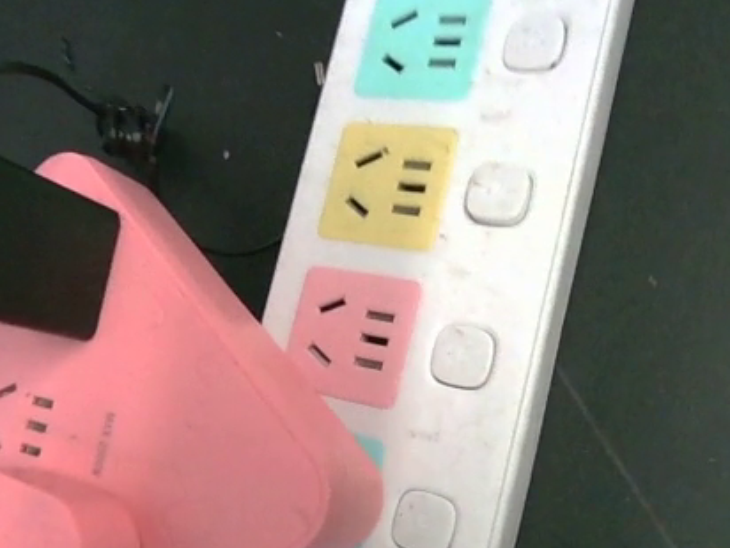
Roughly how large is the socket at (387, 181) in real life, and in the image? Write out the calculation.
Physical size ≈ 3.4 cm
Endpoints: (377, 244), (397, 125)
Apparent size = √((397 − 377)² + (244 − 125)²) = 121 px
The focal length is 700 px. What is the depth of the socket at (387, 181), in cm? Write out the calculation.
Distance from the camera = focal length × physical size ÷ apparent size = 700 × 3.4 ÷ 121 = 19.7 cm
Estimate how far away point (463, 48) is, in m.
0.185
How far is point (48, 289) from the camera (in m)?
0.161
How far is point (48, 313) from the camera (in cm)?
16.1
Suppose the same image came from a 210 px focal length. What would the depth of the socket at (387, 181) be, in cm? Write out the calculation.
Distance from the camera = focal length × physical size ÷ apparent size = 210 × 3.4 ÷ 121 = 5.9 cm
